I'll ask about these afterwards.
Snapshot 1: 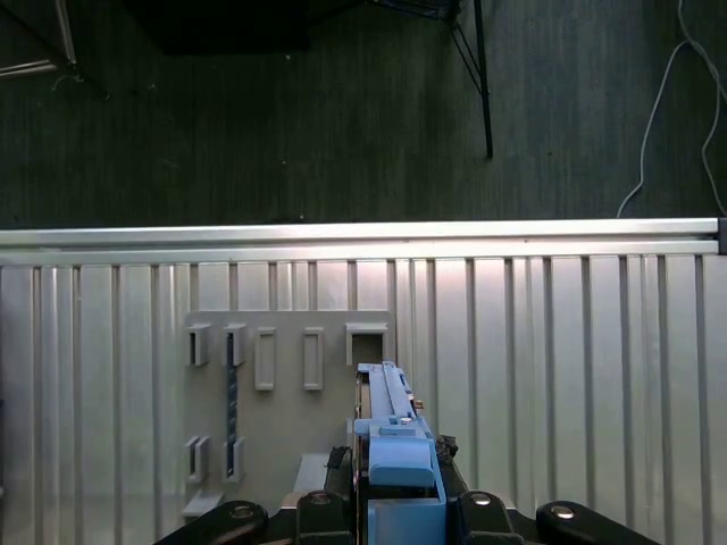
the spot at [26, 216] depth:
1.26 m.
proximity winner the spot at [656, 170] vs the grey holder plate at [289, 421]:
The grey holder plate at [289, 421].
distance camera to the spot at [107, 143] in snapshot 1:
1.27 m.
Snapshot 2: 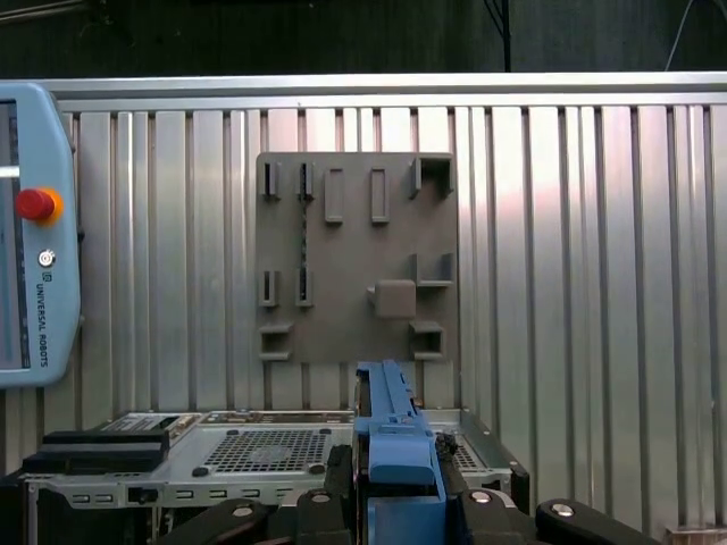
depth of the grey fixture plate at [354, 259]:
0.46 m.
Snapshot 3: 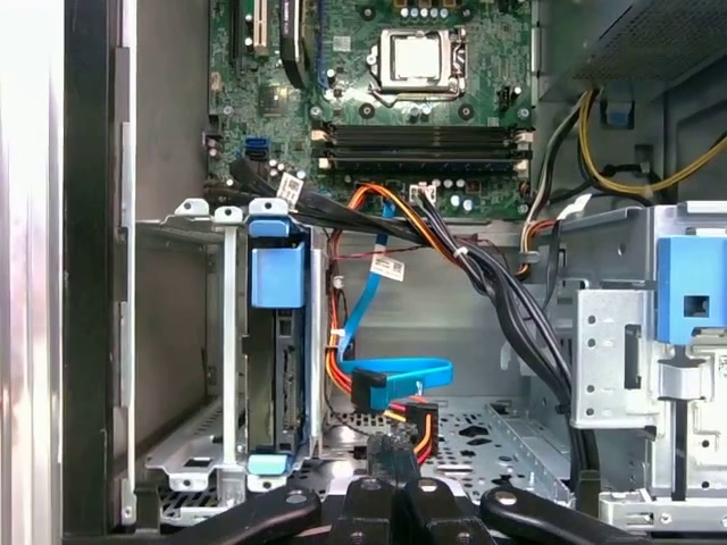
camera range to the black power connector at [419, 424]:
0.21 m.
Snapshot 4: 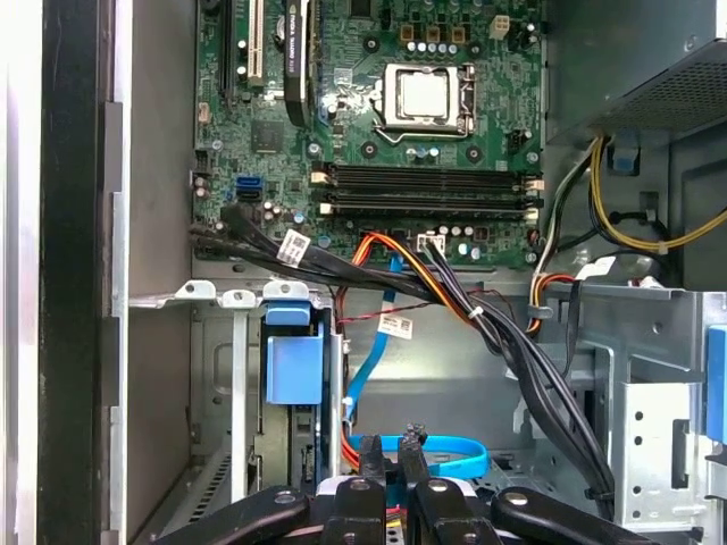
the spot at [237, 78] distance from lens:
0.31 m.
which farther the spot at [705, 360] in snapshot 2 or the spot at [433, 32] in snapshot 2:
The spot at [433, 32] in snapshot 2.
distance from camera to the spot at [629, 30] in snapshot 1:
1.31 m.
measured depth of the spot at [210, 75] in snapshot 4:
0.31 m.
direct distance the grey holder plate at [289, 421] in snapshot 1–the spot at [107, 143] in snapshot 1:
1.18 m.
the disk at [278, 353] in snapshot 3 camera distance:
0.21 m.
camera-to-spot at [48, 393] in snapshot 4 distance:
0.15 m.
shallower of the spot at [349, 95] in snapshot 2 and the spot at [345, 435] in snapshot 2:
The spot at [345, 435] in snapshot 2.
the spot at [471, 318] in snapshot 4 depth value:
0.27 m.
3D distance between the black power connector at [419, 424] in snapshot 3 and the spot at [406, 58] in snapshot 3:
0.26 m.
